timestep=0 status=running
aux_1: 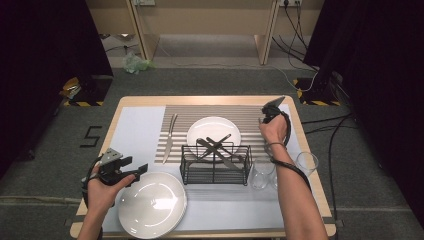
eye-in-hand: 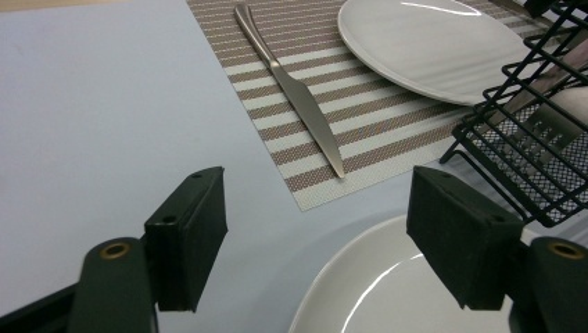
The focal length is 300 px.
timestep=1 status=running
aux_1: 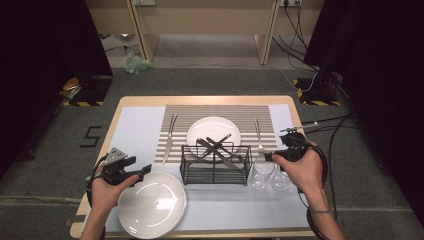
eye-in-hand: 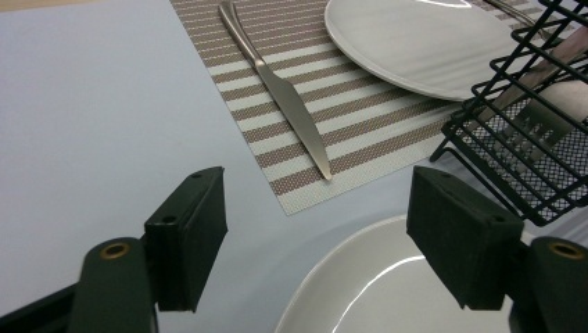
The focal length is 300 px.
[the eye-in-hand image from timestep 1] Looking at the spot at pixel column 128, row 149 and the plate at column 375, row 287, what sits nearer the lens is the plate at column 375, row 287.
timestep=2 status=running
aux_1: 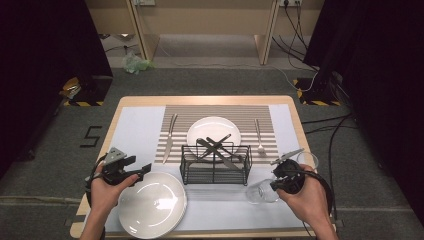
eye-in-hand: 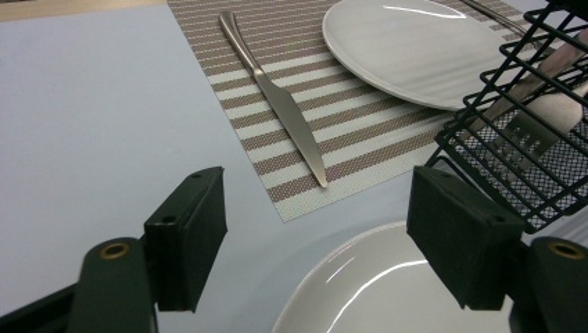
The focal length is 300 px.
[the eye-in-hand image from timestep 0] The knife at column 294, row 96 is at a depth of 242 millimetres.
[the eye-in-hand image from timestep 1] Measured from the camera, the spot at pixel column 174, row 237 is 66 millimetres away.
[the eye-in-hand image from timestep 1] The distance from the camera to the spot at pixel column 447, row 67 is 281 millimetres.
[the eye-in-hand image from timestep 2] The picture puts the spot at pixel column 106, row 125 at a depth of 215 millimetres.
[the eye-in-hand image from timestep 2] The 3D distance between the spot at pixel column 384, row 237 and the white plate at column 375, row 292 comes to 29 millimetres.
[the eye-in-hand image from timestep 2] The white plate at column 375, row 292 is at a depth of 158 millimetres.
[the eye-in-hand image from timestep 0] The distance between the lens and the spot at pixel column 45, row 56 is 244 millimetres.
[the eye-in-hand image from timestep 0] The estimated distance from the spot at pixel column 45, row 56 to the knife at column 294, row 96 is 207 millimetres.
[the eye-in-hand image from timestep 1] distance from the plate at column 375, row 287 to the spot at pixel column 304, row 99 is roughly 150 millimetres
